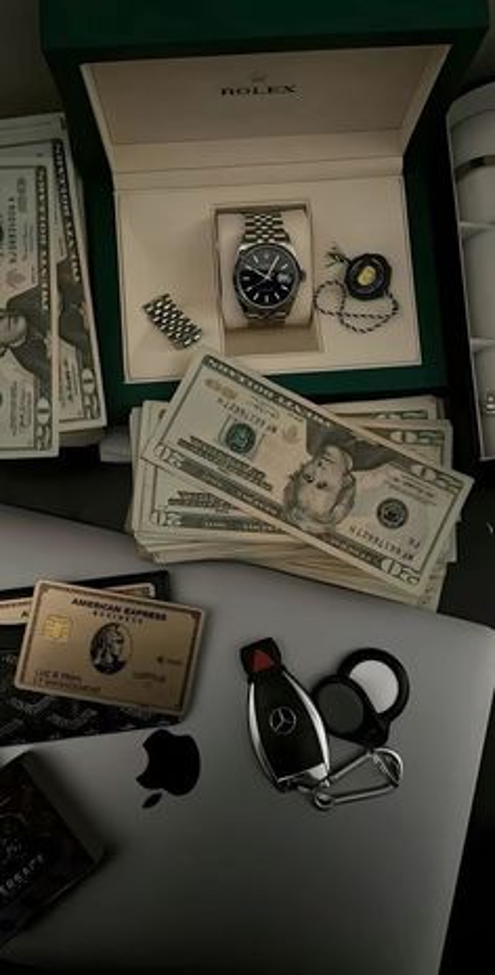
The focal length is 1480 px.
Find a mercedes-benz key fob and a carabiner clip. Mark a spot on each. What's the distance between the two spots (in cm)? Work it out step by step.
Mercedes-benz key fob: pixel (284, 722), depth ≈ 74.8 cm
Carabiner clip: pixel (355, 795), depth ≈ 75.4 cm
Difference in the image plane ≈ 5.3 cm
Depth difference = 75.4 − 74.8 = 0.6 cm
Distance = √(difference in the image plane² + depth difference²) = √(5.3² + 0.6²) = 5.3 cm
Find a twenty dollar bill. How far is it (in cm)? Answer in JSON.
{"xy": [309, 472], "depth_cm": 77.6}
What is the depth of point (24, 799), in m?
0.75
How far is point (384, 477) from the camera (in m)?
0.78
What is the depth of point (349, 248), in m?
0.78
